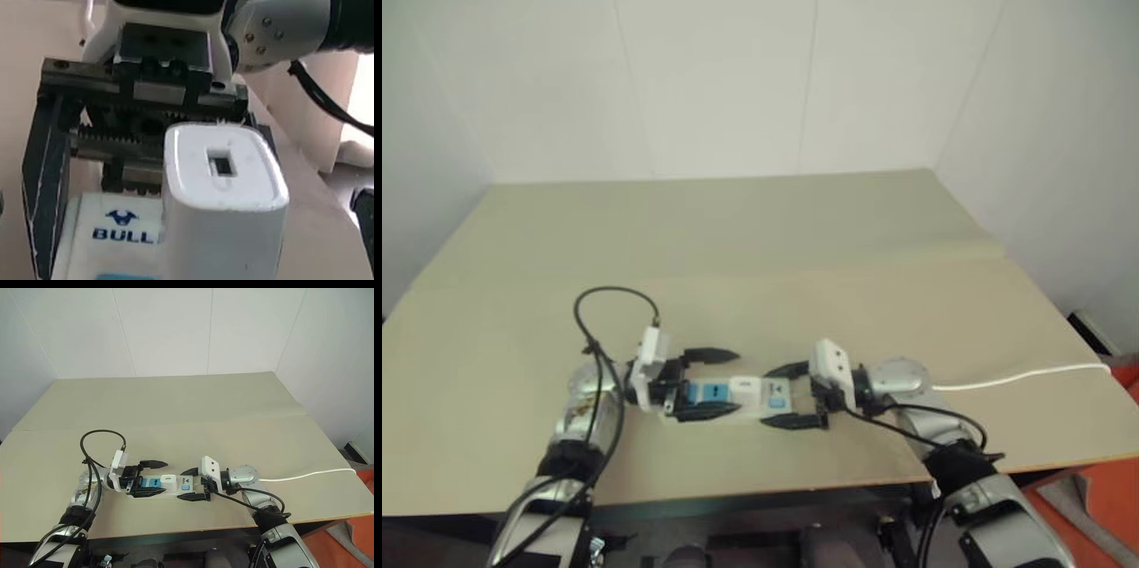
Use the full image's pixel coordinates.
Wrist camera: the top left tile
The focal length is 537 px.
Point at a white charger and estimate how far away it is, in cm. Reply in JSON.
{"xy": [223, 247], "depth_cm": 10.7}
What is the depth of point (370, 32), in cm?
29.5
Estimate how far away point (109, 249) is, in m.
0.163
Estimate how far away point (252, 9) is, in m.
0.285
